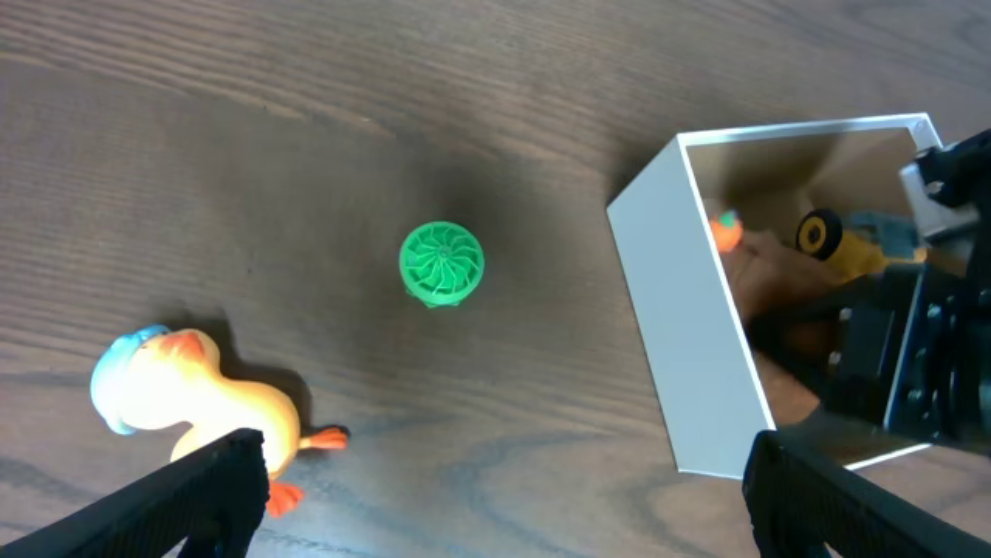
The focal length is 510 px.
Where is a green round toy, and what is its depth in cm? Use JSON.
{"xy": [442, 261], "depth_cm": 30.1}
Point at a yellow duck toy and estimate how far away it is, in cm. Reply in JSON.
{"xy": [160, 386], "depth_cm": 24.1}
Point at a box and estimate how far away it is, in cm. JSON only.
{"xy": [785, 169], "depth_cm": 33.8}
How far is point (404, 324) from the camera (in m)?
0.32
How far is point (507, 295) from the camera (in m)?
0.34
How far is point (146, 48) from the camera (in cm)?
33.5
